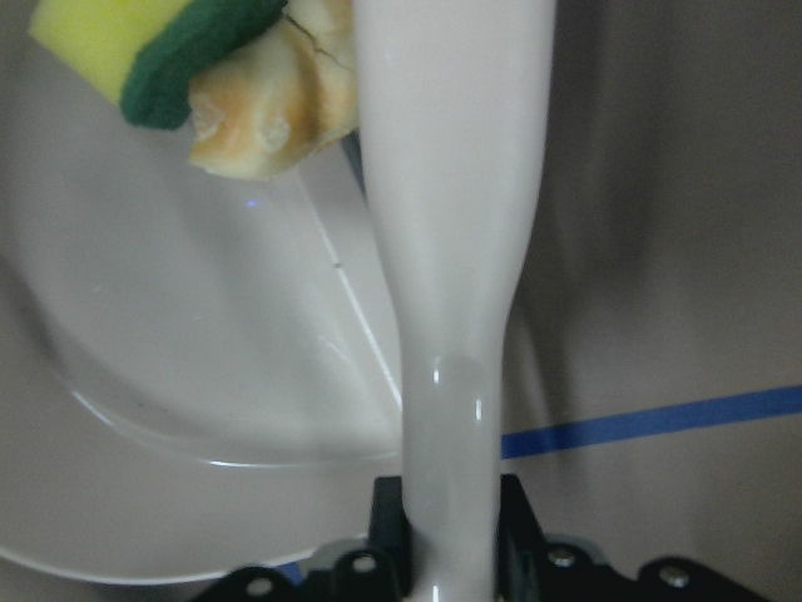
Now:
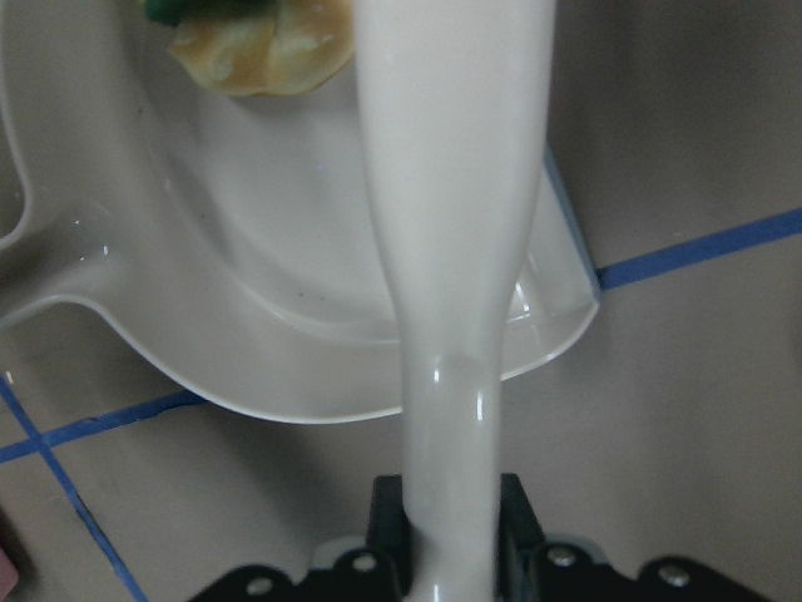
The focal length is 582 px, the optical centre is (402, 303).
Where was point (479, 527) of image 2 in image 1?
moved
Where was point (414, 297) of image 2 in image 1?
moved
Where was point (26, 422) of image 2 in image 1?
out of view
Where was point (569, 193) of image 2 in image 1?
hidden
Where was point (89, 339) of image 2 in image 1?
out of view
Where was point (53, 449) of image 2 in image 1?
out of view
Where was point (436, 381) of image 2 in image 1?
moved
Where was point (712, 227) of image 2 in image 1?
[608, 409]
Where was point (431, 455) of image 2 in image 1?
moved
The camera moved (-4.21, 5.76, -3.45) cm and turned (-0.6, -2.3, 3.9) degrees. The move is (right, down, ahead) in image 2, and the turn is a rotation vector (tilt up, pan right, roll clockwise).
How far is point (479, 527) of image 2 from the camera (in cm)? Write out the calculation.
In image 1: it moved, so can't triangulate
Depth by eye: about 13.0 cm
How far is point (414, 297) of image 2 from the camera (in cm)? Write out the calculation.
In image 1: it moved, so can't triangulate
Depth by eye: about 13.1 cm
